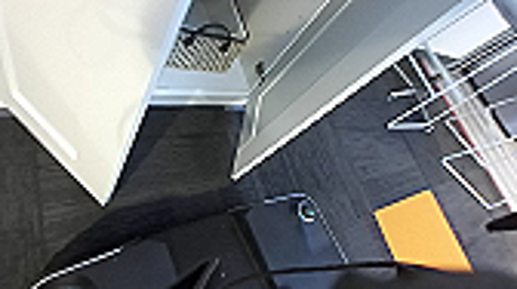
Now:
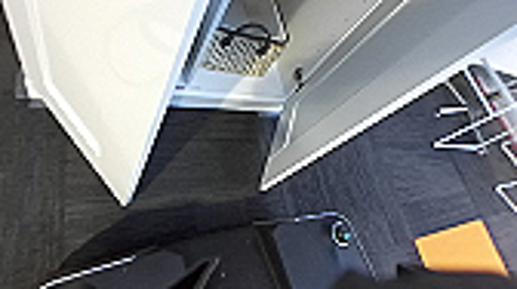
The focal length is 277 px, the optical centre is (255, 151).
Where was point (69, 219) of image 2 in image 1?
[48, 223]
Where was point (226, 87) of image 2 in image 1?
[192, 84]
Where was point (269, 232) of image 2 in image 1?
[242, 215]
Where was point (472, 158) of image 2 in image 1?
[420, 135]
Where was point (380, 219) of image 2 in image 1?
[342, 197]
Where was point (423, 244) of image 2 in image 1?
[381, 216]
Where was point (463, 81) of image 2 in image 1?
[408, 65]
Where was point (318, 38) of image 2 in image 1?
[276, 34]
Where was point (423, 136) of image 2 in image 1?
[377, 118]
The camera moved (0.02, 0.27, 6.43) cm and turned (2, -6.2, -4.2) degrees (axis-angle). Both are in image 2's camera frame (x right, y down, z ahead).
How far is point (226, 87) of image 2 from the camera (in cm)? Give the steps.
In image 1: (192, 84)
Lens distortion: small
With the camera's turn undone = (192, 84) rotated by (-2, 6.2, 4.2) degrees = (228, 92)
Shift in y = 92 − 87 = 5 px, too small to triangulate
Depth by eye ≈ 95.9 cm
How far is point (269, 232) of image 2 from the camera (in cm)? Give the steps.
In image 1: (242, 215)
Lens distortion: small
With the camera's turn undone = (242, 215) rotated by (-2, 6.2, 4.2) degrees = (267, 225)
Shift in y = 225 − 232 = -7 px, too small to triangulate
Depth by eye ≈ 60.0 cm
